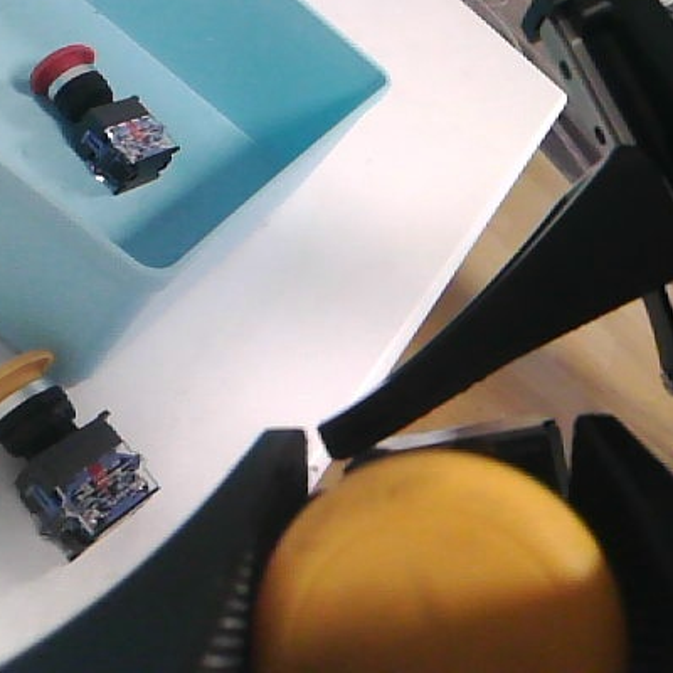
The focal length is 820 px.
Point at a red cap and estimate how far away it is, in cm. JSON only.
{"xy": [79, 54], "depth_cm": 45.6}
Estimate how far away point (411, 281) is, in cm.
56.4
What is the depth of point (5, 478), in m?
0.34
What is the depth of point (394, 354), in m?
0.51
